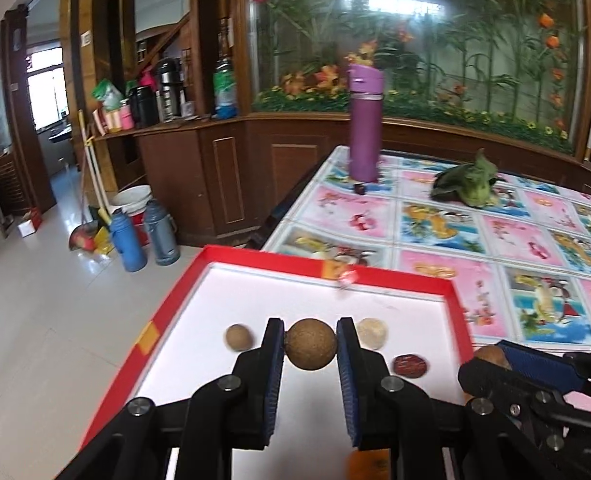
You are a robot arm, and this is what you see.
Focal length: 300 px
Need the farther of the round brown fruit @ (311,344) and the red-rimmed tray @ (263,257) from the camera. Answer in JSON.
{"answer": "red-rimmed tray"}
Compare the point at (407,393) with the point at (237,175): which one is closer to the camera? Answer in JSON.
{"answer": "point at (407,393)"}
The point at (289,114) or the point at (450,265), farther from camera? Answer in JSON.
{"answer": "point at (289,114)"}
